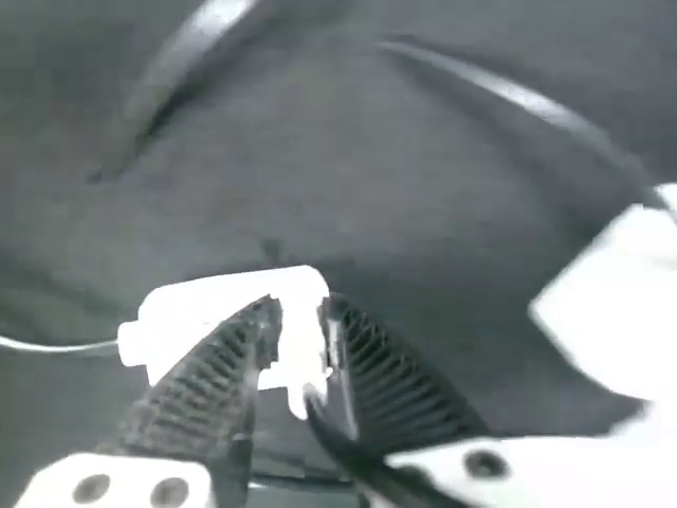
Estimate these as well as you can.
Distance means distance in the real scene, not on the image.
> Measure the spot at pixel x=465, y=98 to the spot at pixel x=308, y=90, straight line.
4.0 cm
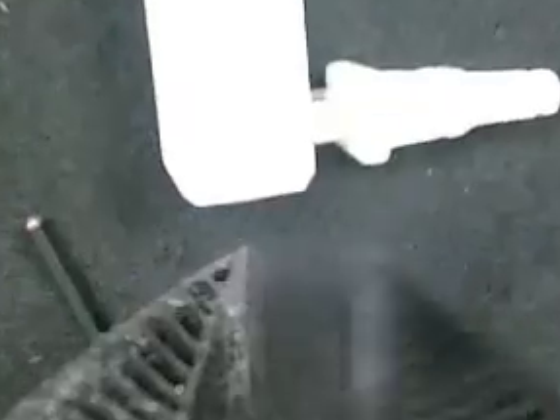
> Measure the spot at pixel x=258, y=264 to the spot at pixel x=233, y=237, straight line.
0.8 cm
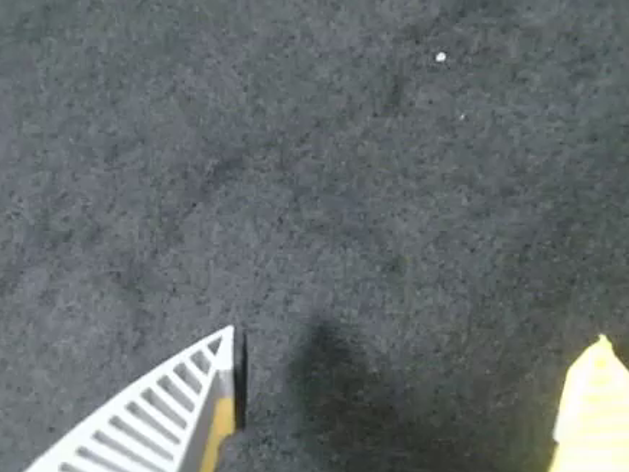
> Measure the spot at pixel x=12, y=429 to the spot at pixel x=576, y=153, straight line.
13.4 cm
